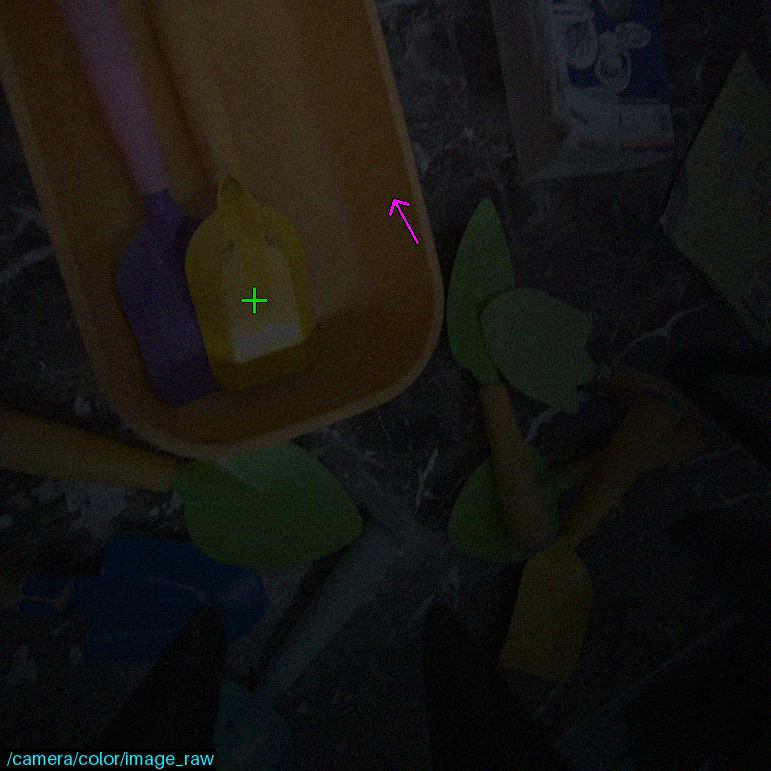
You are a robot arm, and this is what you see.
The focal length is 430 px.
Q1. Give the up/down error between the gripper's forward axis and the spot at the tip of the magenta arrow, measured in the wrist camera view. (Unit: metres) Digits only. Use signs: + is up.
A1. +0.066

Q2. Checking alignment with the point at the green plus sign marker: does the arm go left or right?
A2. left

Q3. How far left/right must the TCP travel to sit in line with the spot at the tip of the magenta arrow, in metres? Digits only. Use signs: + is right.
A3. +0.036

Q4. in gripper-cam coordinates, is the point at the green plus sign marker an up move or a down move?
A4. up

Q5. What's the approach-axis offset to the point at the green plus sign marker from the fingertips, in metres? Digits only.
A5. 0.159

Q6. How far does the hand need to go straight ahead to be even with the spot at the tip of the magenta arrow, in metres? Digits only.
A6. 0.179

